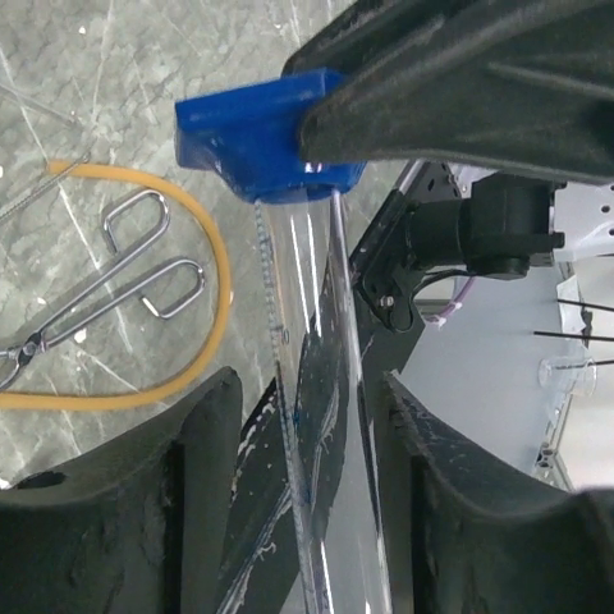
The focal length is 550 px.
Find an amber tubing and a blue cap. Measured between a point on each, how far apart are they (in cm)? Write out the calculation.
Amber tubing: pixel (225, 279), depth ≈ 38.4 cm
Blue cap: pixel (259, 131), depth ≈ 10.5 cm
Difference in the image plane ≈ 5.9 cm
Depth difference = 38.4 - 10.5 = 27.9 cm
Straight-line distance = √(difference in the image plane² + depth difference²) = √(5.9² + 27.9²) = 28.5 cm
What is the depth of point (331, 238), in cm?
11.9
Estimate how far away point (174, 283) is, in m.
0.36
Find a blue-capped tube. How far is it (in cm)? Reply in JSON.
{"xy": [306, 321], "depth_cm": 11.9}
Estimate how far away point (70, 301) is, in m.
0.31
